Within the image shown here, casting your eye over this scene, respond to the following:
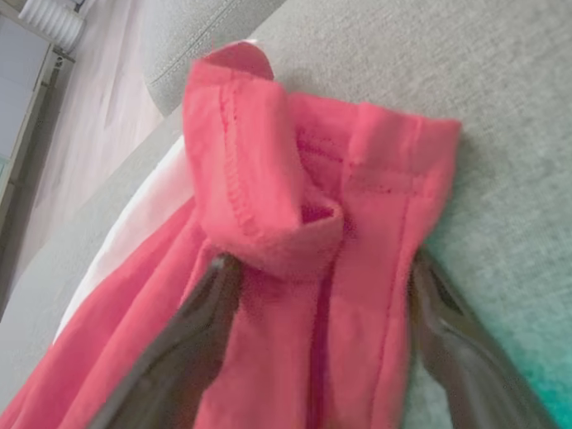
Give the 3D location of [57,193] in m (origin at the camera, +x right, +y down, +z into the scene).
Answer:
(-1.045, -0.097, 1.947)

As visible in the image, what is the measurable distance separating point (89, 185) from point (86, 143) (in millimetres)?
341

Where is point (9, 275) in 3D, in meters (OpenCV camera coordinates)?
(-1.328, 0.296, 2.032)

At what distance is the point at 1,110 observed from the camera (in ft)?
7.504

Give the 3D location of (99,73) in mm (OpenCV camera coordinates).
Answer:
(-965, -729, 2213)

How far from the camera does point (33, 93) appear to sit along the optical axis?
2.487 meters

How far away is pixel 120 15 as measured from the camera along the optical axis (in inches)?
93.50

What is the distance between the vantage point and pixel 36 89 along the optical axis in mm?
2514

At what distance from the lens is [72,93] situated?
2522 mm

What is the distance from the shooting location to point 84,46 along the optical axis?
2.798 m

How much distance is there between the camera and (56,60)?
9.187 ft

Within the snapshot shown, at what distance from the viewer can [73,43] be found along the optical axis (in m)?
3.066

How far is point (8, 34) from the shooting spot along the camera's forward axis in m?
2.529

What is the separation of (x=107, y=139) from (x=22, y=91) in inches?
45.85
